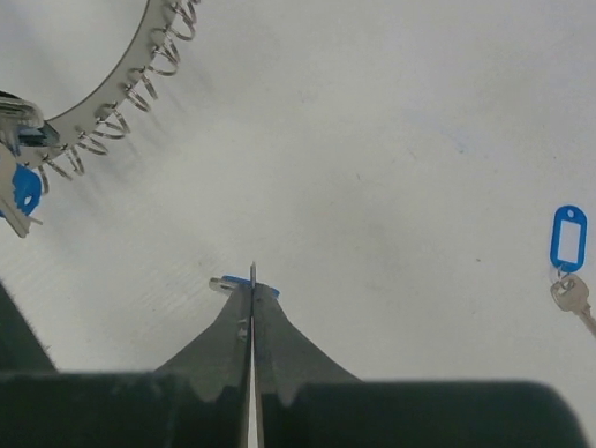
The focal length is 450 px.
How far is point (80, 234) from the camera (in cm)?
27.7
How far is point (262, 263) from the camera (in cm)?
28.6
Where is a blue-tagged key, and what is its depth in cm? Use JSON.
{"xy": [571, 221], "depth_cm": 31.6}
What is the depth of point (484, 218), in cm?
30.9
